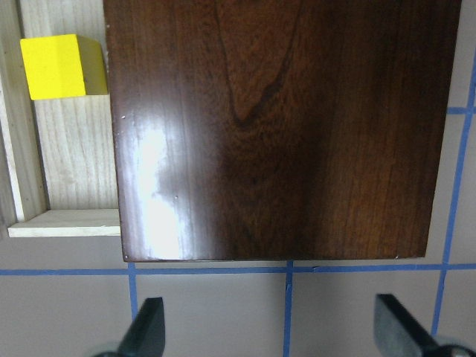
<question>Is the gripper more to the left than the block at [63, 63] is?
A) Yes
B) No</question>
<answer>B</answer>
<question>Should the gripper go up or down in the onboard camera view so it's aimed squarely at the block at [63, 63]?
A) down
B) up</question>
<answer>B</answer>
<question>find the forward offset of the block at [63, 63] from the fingertips along the tool axis
A) 29.5 cm
B) 14.5 cm</question>
<answer>B</answer>
